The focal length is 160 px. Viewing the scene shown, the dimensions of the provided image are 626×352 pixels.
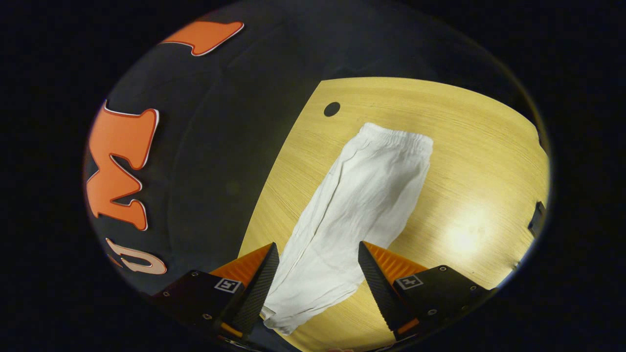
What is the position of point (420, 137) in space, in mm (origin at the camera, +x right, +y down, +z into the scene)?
(189, -85, 221)

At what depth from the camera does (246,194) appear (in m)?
0.505

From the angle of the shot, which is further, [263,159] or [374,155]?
[263,159]

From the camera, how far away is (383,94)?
0.985 feet

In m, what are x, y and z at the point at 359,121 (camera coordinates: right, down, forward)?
(0.106, -0.155, 0.331)

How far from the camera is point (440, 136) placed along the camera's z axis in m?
0.197

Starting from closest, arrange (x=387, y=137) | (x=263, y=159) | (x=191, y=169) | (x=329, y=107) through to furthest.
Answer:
(x=387, y=137), (x=191, y=169), (x=329, y=107), (x=263, y=159)

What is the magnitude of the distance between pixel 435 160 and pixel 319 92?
0.460 meters

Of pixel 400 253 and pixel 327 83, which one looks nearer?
pixel 400 253

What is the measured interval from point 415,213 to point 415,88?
0.306 meters

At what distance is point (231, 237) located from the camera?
52.8cm

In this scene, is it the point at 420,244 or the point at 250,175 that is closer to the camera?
the point at 420,244

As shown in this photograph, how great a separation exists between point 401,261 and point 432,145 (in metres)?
0.226

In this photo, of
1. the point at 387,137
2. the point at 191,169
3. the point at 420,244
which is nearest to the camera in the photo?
the point at 420,244

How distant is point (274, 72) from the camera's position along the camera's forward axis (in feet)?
1.111

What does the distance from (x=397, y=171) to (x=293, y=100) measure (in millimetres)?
416

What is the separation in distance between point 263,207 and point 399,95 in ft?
1.804

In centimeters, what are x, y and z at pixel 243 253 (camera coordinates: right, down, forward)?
(-30.3, 36.0, 55.7)

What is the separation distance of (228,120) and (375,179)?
0.380m

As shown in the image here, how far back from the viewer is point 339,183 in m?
0.313

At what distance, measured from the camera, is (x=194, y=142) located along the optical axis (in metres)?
0.294

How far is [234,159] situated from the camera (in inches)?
16.04

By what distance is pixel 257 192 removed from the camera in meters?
0.538
